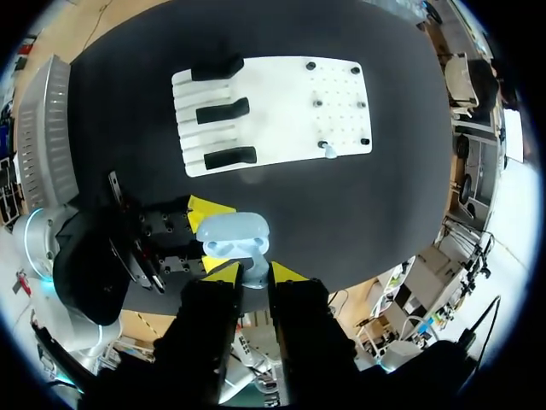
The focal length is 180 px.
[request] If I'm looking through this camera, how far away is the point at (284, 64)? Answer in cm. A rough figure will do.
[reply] Its depth is about 20 centimetres.
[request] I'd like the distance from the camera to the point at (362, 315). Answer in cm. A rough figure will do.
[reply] About 160 centimetres.
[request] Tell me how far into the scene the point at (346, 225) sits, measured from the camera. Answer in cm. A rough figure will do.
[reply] Somewhere near 31 centimetres.
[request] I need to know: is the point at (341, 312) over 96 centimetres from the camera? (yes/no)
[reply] yes
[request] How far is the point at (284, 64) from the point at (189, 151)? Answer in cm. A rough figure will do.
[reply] They're about 18 centimetres apart.
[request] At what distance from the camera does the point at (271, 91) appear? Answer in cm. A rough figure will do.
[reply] 21 centimetres, roughly.
